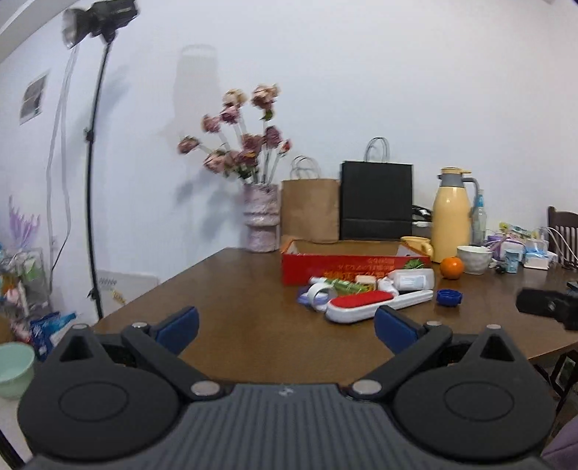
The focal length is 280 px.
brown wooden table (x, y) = [230, 300]
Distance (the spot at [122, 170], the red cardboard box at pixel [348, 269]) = 112.4 cm.
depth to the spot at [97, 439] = 3.3 cm.
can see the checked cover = Nope.
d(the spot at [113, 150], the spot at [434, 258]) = 144.9 cm.
